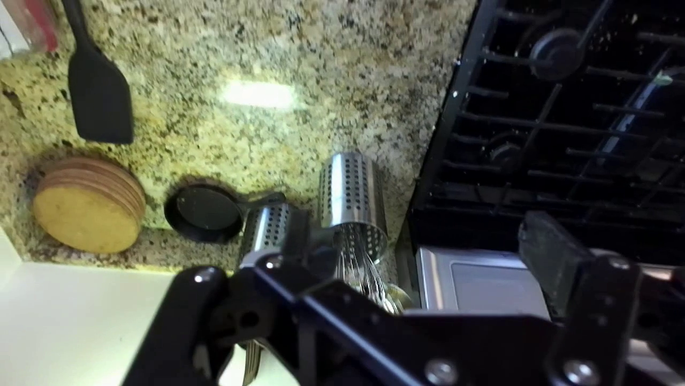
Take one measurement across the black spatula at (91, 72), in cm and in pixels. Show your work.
Real span ≈ 8.2 cm
Opposite edges: (68, 75), (118, 69)
Apparent span = sqrt((118 - 68)^2 + (75 - 69)^2) = 50 px
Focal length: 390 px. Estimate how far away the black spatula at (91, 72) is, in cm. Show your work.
Distance from the camera = focal length * real span / apparent span = 390 * 8.2 / 50 = 64.0 cm
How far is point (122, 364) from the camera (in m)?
0.663
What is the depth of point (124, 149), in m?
0.728
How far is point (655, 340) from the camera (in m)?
0.115
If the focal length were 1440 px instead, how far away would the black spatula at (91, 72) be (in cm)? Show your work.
Distance from the camera = focal length * real span / apparent span = 1440 * 8.2 / 50 = 236.2 cm
